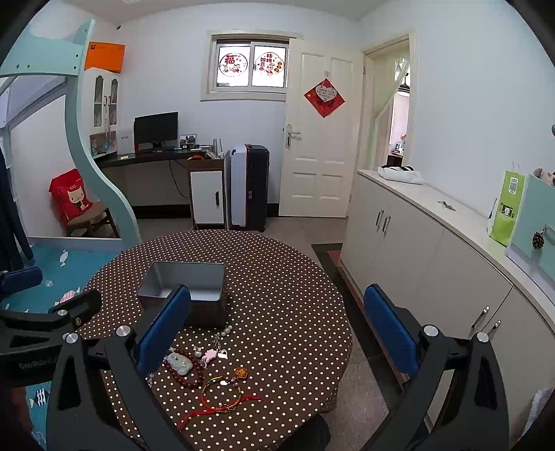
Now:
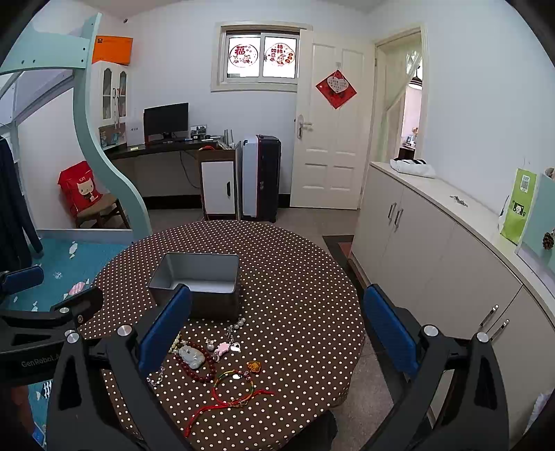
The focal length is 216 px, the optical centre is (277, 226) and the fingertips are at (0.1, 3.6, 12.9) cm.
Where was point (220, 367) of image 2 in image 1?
[208, 374]
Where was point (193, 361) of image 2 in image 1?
[181, 368]
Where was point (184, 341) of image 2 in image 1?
[172, 348]
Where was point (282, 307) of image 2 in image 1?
[268, 315]
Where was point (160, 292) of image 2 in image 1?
[149, 301]
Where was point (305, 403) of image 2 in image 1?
[293, 408]
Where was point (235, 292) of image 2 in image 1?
[221, 301]
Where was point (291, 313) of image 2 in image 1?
[277, 320]
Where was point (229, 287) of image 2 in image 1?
[216, 295]
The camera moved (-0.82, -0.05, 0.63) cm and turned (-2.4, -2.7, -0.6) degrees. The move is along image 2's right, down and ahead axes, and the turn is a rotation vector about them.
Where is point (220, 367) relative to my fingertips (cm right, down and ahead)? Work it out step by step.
Match in image 1: (208, 374)
Lens distortion: too large to triangulate
Estimated depth ≈ 23.8 cm
Right of the camera ≈ -7.6 cm
Down from the camera ≈ 19.0 cm
Offset = (right, down, depth) - fingertips = (-7.6, 19.0, 23.8) - (0.1, 3.6, 12.9) = (-7.7, 15.4, 10.9) cm
Between the fingers? no
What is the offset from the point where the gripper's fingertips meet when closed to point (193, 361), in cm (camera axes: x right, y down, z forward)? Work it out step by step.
Match in image 1: (181, 368)
Lens distortion: too large to triangulate
Estimated depth ≈ 23.5 cm
Right of the camera ≈ -11.4 cm
Down from the camera ≈ 18.3 cm
Offset = (right, down, depth) - fingertips = (-11.4, 18.3, 23.5) - (0.1, 3.6, 12.9) = (-11.5, 14.7, 10.6) cm
Between the fingers? no
